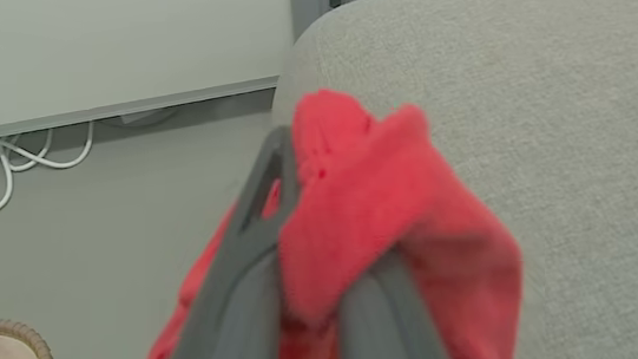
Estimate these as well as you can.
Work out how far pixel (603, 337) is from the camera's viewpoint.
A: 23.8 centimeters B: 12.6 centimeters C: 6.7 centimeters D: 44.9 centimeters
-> A
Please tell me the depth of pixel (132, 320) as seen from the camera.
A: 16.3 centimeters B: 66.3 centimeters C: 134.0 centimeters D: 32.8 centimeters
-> B
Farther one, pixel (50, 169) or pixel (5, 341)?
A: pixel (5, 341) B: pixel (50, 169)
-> B
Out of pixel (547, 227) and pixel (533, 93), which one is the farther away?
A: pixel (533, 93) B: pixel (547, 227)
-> A
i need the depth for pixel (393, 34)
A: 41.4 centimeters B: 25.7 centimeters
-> A
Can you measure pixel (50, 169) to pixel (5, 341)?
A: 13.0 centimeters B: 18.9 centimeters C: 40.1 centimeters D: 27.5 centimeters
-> C
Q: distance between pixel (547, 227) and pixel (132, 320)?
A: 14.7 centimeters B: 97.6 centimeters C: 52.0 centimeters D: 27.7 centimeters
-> C
